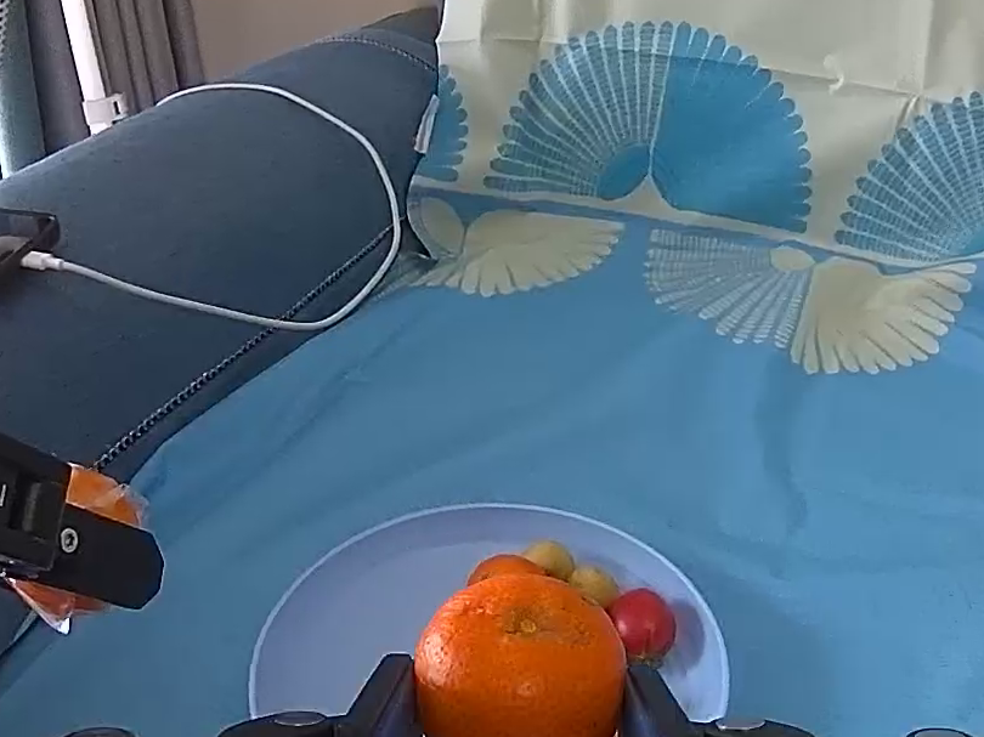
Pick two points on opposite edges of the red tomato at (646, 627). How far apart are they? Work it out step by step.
Physical size ≈ 3.2 cm
Edges: (629, 590), (660, 658)
Size in the image = √((660 - 629)² + (658 - 590)²) = 75 px
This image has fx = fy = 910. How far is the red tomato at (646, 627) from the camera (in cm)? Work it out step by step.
Distance = focal length · physical size / size in the image = 910 · 3.2 / 75 = 38.8 cm
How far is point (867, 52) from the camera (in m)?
0.586
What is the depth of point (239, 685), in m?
0.380
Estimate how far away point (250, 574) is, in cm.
43.6
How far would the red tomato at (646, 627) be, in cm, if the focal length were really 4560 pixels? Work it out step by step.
Distance = focal length · physical size / size in the image = 4560 · 3.2 / 75 = 194.6 cm
